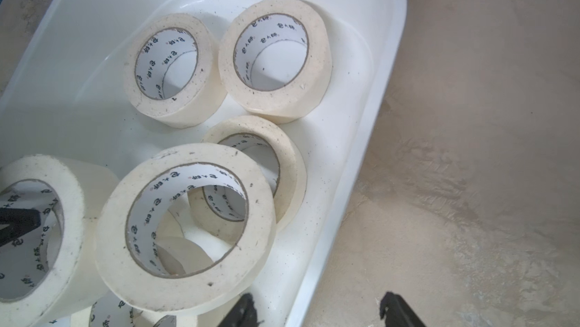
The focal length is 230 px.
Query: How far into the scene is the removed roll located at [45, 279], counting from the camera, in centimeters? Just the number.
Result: 15.6
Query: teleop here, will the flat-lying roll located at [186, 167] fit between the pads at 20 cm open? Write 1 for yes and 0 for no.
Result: 1
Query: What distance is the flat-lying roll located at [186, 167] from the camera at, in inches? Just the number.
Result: 7.3
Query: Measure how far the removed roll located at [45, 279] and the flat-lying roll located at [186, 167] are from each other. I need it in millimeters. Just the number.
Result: 109
